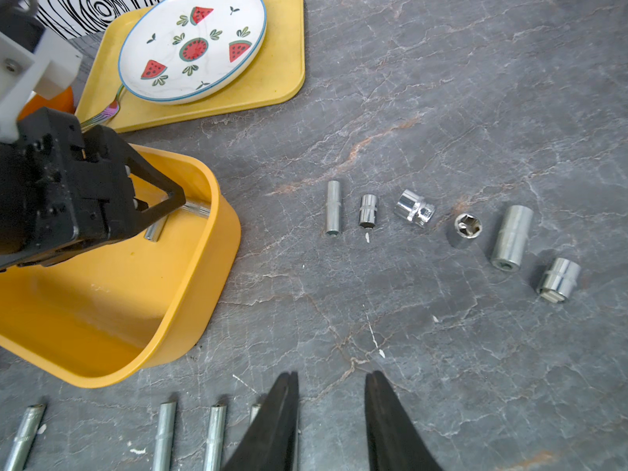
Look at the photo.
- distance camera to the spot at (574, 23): 263 mm
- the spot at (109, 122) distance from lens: 360 mm
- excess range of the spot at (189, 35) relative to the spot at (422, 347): 181 mm
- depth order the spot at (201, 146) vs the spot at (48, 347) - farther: the spot at (201, 146)
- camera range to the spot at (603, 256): 188 mm
